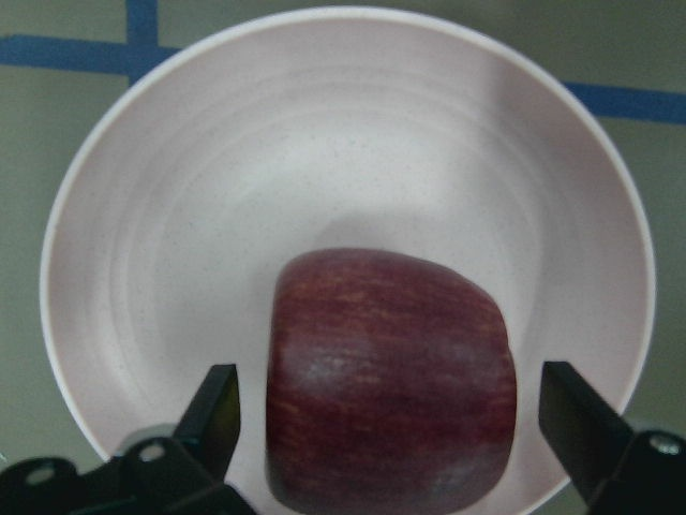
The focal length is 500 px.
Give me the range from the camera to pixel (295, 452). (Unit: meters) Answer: 0.112 m.
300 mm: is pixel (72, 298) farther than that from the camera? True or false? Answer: False.
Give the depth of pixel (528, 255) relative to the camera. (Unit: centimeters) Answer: Roughly 17.9 cm.
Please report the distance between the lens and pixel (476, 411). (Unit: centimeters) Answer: About 11.5 cm.
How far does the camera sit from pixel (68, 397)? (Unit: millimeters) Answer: It's about 167 mm away.
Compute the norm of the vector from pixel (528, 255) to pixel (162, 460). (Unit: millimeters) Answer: About 136 mm, straight-line.
